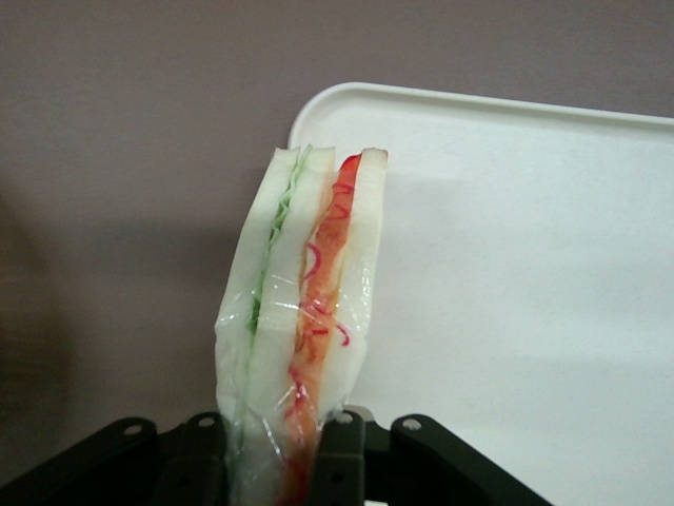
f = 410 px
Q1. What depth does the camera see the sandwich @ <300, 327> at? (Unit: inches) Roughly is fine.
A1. 5 inches.

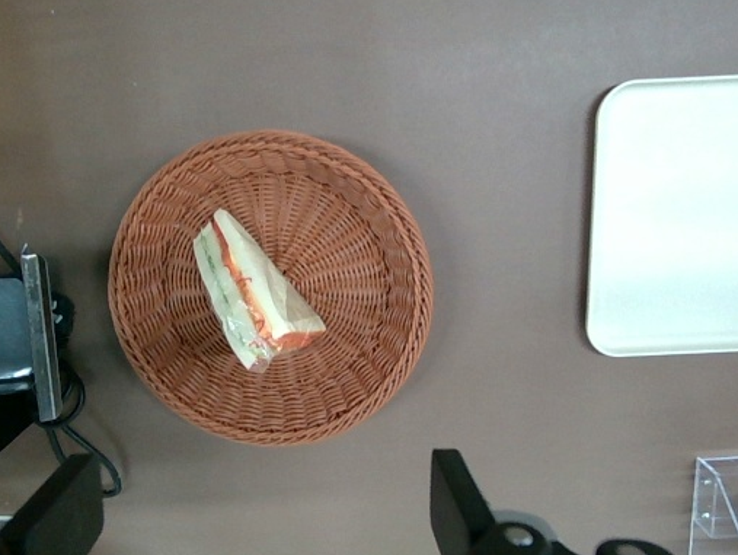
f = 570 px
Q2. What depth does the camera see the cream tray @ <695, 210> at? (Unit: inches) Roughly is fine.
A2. 22 inches.

